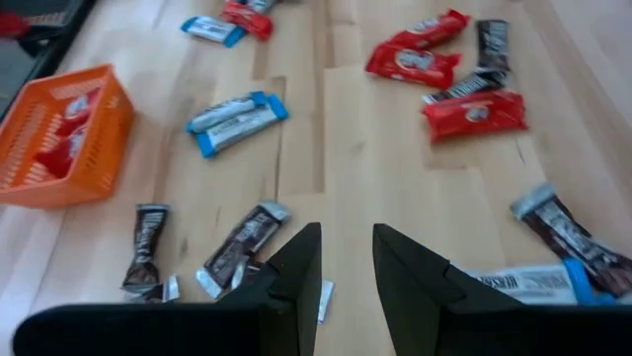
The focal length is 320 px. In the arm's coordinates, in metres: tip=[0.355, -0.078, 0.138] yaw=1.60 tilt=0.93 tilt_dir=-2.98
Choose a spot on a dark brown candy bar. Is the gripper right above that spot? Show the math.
Dark brown candy bar: pixel (141, 280)
Going straight down, the gripper lands at: (368, 314)
Gap right in the picture ≈ -0.182 m
Gap up in the picture ≈ 0.029 m
Picture right, in the arm's axes = (cos(yaw), sin(yaw)) = (cos(1.60), sin(1.60)) = (-0.029, 1.000)
Picture up, in the arm's axes = (-sin(yaw), cos(yaw)) = (-1.000, -0.029)
Move = gap right × picture right + gap up × picture up = -0.182 × (-0.029, 1.000) + 0.029 × (-1.000, -0.029) = (-0.024, -0.183) m
New position = tip + move = (0.355, -0.078) + (-0.024, -0.183) = (0.331, -0.261) m
Length of the move = √((-0.024)² + (-0.183)²) = 0.185 m
Lined up (within 0.02 m)? 0.185 ≥ 0.02, so no
